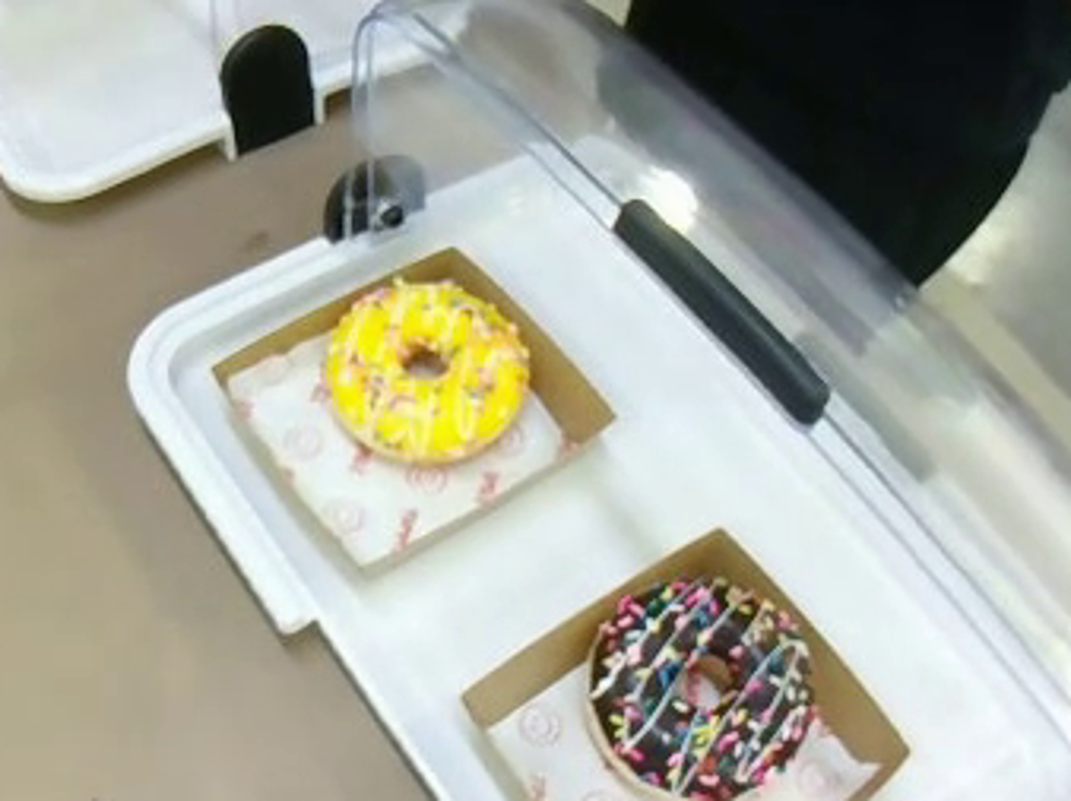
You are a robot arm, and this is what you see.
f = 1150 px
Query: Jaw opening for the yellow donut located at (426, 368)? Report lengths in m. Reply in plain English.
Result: The span of the yellow donut located at (426, 368) from edge to edge is 0.094 m.
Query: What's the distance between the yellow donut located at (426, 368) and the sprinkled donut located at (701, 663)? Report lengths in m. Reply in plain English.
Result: The 3D distance between the yellow donut located at (426, 368) and the sprinkled donut located at (701, 663) comes to 0.186 m.
